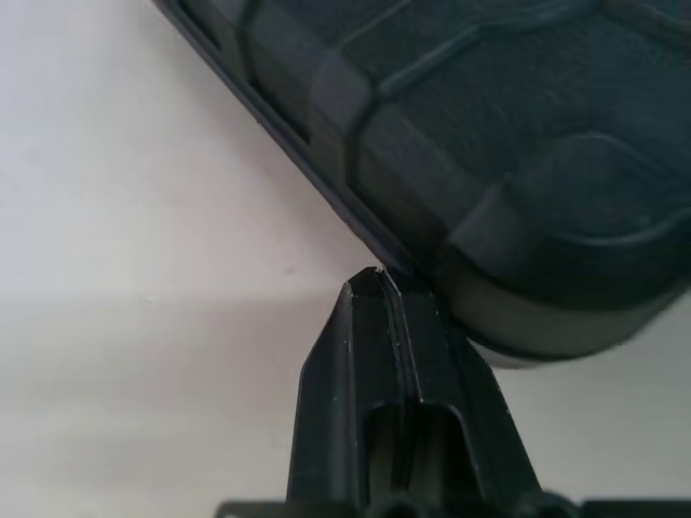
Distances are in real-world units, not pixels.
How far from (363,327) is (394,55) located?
0.152ft

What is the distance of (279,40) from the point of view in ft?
0.29

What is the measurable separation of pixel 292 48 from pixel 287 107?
0.055 feet

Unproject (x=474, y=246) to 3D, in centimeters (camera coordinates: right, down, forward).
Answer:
(2.0, -0.2, 6.8)

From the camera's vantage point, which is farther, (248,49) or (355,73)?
(248,49)

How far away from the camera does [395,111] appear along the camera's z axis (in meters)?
0.07

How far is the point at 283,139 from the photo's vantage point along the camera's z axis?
11.2cm

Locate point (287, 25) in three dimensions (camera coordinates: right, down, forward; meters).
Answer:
(-0.012, -0.048, 0.087)

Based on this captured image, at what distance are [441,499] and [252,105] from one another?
10.6cm

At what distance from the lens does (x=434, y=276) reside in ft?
0.26

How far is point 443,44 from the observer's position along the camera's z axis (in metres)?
0.07

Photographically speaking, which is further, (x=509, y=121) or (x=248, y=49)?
(x=248, y=49)

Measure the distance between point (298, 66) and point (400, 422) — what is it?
6.9 centimetres

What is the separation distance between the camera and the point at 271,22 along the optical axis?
9.1 cm

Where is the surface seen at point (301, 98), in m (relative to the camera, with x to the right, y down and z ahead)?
(-0.009, -0.034, 0.090)

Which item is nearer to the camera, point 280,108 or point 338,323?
point 338,323

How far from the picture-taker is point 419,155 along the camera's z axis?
6.9 cm

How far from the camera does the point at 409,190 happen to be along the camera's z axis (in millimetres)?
73

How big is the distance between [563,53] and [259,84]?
0.231 feet

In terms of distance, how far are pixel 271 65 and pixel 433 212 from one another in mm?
53

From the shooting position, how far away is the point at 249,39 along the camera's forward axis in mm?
97
